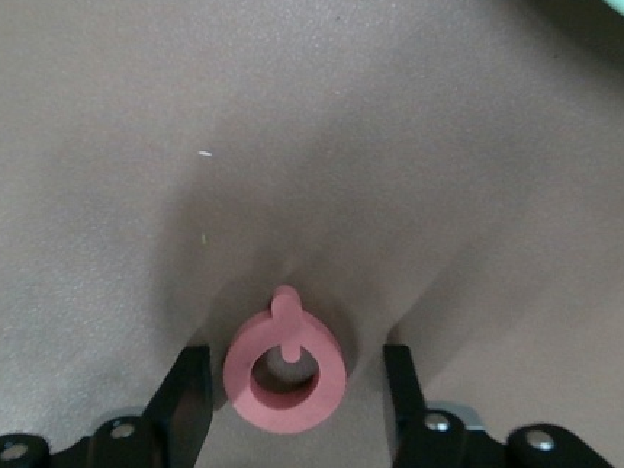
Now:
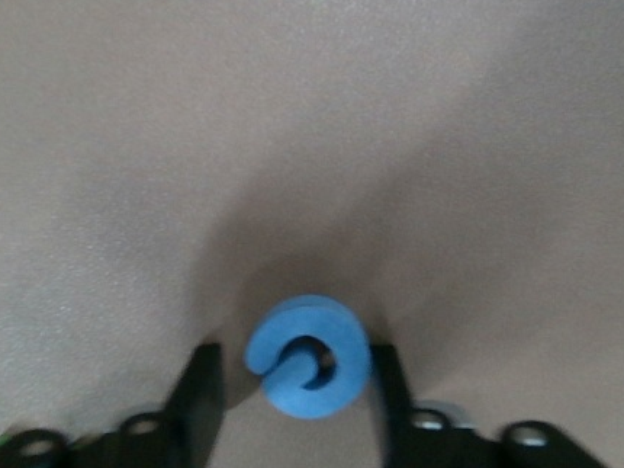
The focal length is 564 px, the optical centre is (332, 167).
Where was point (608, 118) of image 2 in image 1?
[492, 308]
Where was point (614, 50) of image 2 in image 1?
[490, 248]
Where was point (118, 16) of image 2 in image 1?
[17, 272]
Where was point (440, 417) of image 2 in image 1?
on the gripper
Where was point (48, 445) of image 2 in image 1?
on the gripper
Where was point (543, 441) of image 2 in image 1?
on the gripper
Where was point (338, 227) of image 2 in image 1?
[256, 434]
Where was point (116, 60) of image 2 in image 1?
[21, 312]
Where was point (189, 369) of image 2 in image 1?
on the gripper
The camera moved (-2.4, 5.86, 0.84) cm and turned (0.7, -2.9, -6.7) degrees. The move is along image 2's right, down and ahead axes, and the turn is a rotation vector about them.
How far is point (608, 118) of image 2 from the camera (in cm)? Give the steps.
Same point in image 1: (492, 308)
Lens distortion: small
Corrected for the turn = (492, 308) rotated by (-0.7, 2.9, 6.7) degrees = (505, 337)
Disparity in y = 337 - 118 = 219 px
Pixels from centre = 337 - 167 = 170 px
Depth = (focal length · move down - pixels from centre · move ahead) / disparity = (564 · 5.86 - 170 · 0.84) / 219 = (3305.04 - 142.8) / 219 = 3162.24 / 219 = 14.4 cm
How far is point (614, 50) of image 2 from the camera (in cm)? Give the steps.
Same point in image 1: (490, 248)
Lens distortion: small
Corrected for the turn = (490, 248) rotated by (-0.7, 2.9, 6.7) degrees = (510, 276)
Disparity in y = 276 - 50 = 226 px
Pixels from centre = 276 - 167 = 109 px
Depth = (focal length · move down - pixels from centre · move ahead) / disparity = (564 · 5.86 - 109 · 0.84) / 226 = (3305.04 - 91.56) / 226 = 3213.48 / 226 = 14.2 cm
